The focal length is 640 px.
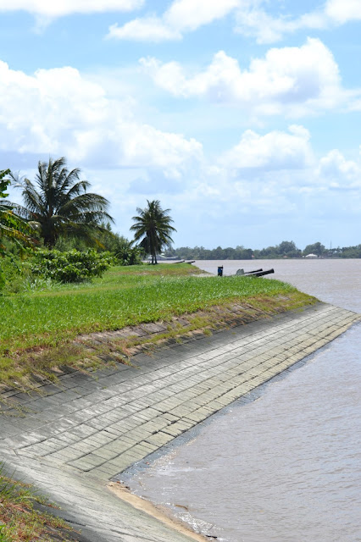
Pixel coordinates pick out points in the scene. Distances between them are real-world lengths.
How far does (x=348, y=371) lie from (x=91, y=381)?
912 centimetres

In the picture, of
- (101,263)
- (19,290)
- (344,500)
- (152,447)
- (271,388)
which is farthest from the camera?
(101,263)

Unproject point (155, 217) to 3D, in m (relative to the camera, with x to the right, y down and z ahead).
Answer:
(-2.98, -6.41, 75.69)

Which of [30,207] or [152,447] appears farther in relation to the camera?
[30,207]

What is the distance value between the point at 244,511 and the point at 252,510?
12cm

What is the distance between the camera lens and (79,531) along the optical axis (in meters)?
5.42

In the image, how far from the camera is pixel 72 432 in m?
9.01

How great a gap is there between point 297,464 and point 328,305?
26286 mm

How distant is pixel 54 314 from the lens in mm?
15562

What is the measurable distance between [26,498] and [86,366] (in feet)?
19.3

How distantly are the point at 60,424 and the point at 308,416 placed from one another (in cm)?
553

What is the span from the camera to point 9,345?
11.4 m

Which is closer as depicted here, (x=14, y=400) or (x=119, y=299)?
(x=14, y=400)

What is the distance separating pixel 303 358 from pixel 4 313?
9.60 meters

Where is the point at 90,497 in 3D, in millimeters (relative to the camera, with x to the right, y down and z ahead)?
(-974, 2446, 6855)

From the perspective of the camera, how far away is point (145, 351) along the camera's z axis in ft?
46.4

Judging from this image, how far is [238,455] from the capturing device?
10016mm

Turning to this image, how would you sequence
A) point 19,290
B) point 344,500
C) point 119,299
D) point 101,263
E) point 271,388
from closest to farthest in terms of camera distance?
point 344,500 < point 271,388 < point 119,299 < point 19,290 < point 101,263

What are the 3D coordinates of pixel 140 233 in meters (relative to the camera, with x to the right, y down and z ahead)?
(-4.78, -4.48, 75.50)

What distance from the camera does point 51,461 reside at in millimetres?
7883

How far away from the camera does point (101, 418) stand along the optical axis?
984cm

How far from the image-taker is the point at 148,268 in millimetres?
54875
